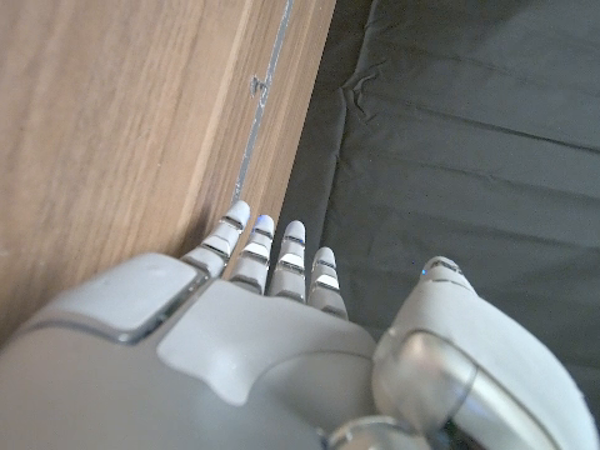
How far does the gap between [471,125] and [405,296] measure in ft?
1.058

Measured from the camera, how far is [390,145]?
20.47 inches

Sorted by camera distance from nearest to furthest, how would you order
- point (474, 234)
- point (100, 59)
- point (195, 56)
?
point (100, 59), point (195, 56), point (474, 234)

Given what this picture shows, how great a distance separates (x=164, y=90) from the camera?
0.419 feet

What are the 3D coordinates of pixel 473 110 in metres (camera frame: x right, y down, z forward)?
(0.328, -0.199, 0.517)

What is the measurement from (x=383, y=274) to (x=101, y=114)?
0.472m

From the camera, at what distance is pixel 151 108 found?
123 mm

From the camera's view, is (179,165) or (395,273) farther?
(395,273)

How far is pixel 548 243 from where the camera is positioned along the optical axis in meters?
0.489

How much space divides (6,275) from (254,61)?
19.6 centimetres

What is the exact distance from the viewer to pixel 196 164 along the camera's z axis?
17.3 centimetres

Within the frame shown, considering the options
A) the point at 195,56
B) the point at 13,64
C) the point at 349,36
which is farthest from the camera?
the point at 349,36

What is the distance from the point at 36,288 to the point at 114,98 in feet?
0.208

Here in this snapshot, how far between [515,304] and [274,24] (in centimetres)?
56.2

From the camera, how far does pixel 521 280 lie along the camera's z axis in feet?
1.597

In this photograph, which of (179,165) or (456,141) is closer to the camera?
(179,165)

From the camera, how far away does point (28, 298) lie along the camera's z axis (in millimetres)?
89

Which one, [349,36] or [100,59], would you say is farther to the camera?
[349,36]

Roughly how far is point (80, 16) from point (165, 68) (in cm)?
4.1

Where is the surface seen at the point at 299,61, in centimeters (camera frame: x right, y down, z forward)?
(0.0, -19.5, 36.8)

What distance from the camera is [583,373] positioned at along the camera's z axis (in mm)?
472

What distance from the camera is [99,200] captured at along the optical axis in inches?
4.21

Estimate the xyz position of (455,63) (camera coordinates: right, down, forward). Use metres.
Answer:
(0.299, -0.285, 0.529)
